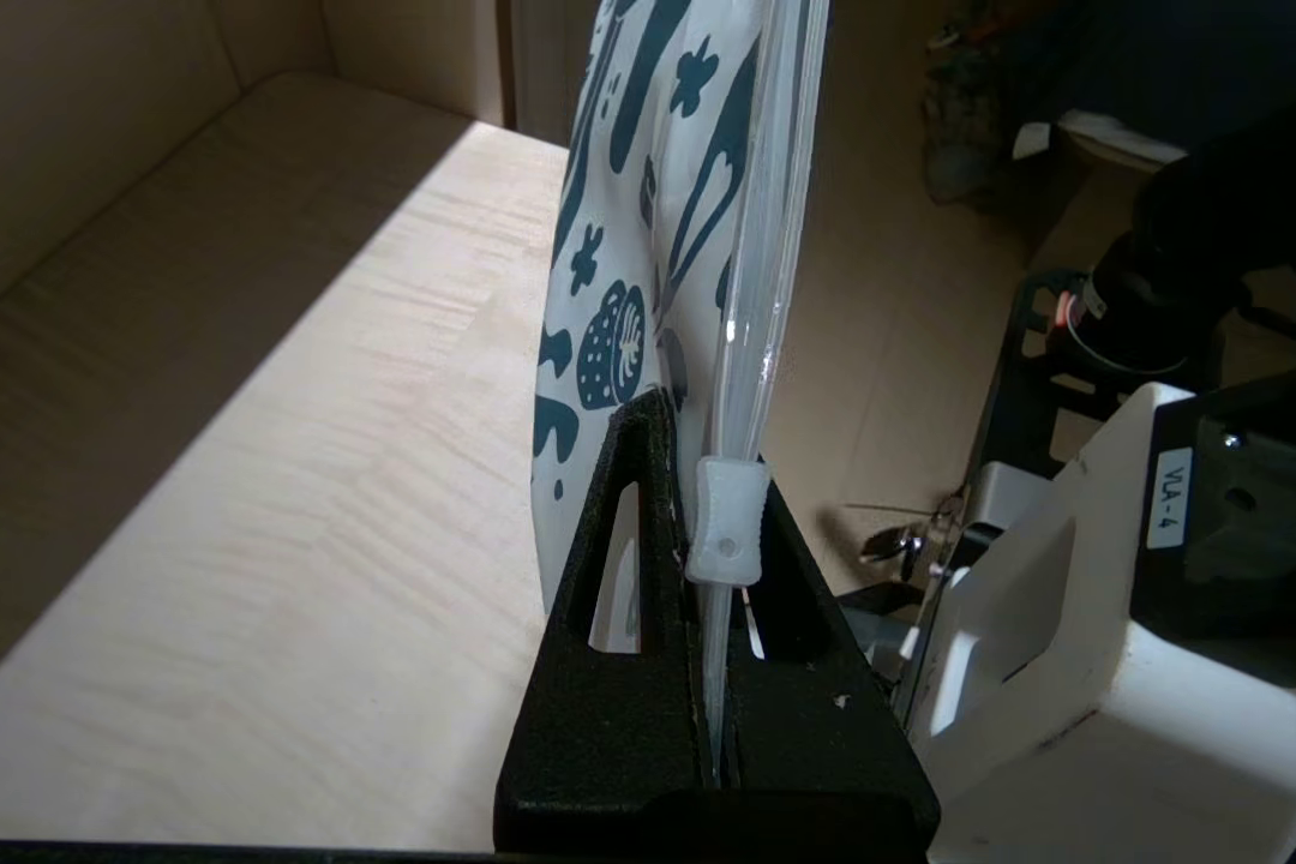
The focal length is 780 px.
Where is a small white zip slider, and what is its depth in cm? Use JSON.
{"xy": [726, 539], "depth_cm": 9.1}
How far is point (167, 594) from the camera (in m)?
0.314
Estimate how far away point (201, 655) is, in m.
0.302
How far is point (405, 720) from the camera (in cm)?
29.5
